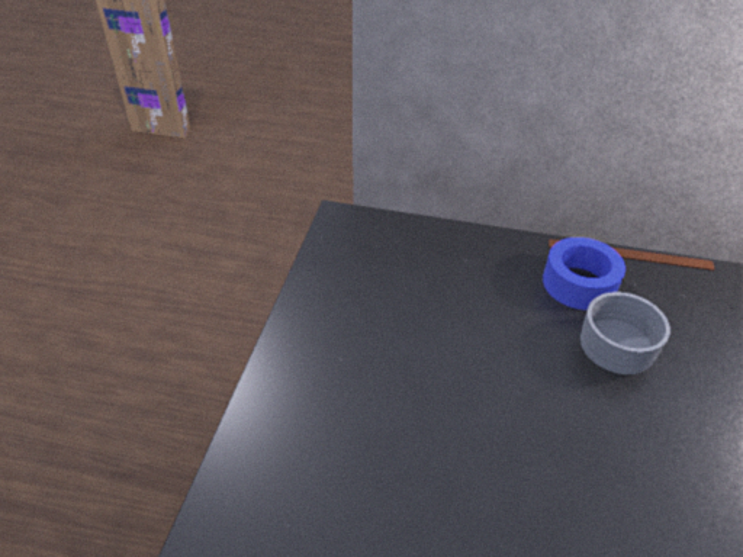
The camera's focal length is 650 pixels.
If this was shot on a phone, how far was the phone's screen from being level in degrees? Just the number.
46
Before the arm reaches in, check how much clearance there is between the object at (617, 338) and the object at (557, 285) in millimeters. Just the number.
17
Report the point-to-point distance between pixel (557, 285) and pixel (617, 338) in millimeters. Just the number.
116
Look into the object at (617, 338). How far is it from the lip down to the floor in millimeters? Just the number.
51
